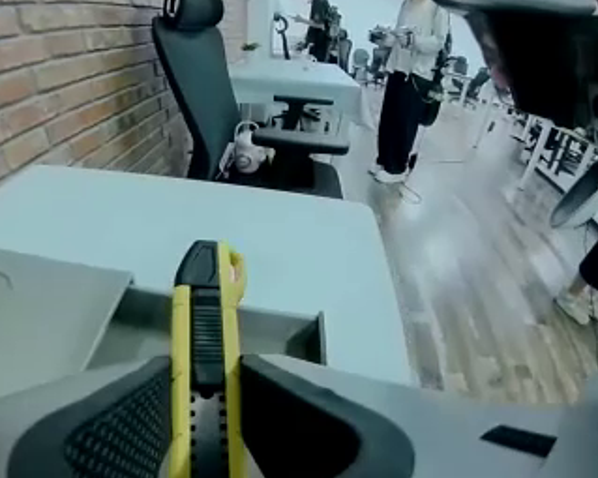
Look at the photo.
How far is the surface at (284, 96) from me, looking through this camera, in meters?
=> 1.064 meters, roughly.
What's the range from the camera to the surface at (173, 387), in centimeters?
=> Roughly 9.5 centimeters from the viewpoint.
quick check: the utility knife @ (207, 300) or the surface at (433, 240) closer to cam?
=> The utility knife @ (207, 300) is nearer the lens.
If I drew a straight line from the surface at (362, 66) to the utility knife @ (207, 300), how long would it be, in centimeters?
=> 524.9 centimeters or so.
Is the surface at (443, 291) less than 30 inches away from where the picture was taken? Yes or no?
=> no
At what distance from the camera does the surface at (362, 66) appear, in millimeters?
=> 4392 millimeters or so.
